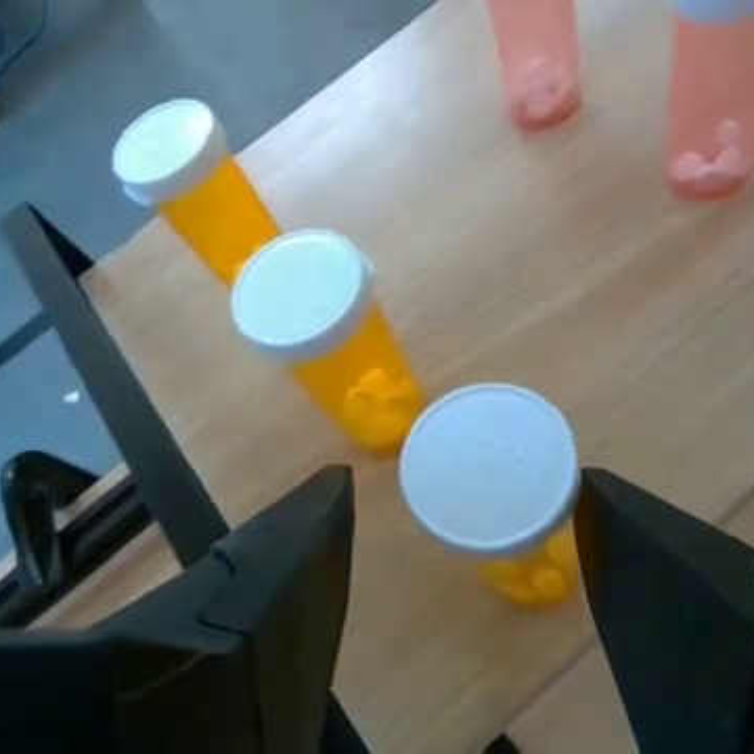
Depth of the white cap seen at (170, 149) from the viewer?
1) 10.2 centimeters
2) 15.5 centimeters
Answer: 2) 15.5 centimeters
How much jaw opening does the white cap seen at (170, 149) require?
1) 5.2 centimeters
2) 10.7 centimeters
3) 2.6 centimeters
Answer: 3) 2.6 centimeters
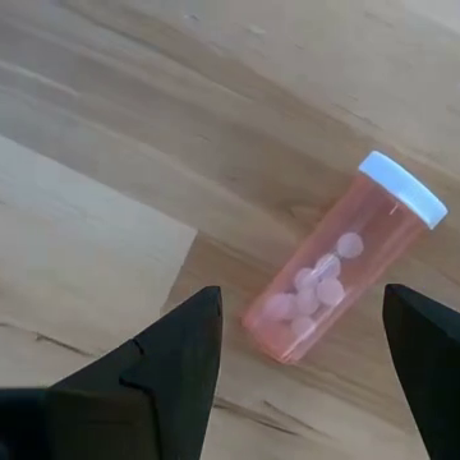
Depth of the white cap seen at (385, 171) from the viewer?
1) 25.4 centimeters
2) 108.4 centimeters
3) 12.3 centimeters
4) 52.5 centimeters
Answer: 3) 12.3 centimeters
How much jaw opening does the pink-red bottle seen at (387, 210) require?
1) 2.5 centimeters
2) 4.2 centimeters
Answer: 1) 2.5 centimeters
